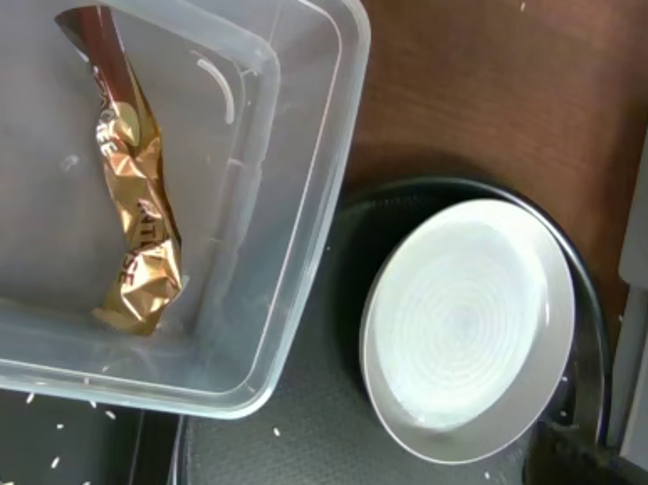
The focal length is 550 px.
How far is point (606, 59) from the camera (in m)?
0.44
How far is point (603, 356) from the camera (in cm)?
43.4
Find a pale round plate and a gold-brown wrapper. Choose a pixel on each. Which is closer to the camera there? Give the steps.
Pale round plate: at (467, 328), depth ≈ 39.8 cm
Gold-brown wrapper: at (146, 287), depth ≈ 27.8 cm
Comparison: 27.8 < 39.8
Closer to the camera: gold-brown wrapper
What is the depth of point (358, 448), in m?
0.37
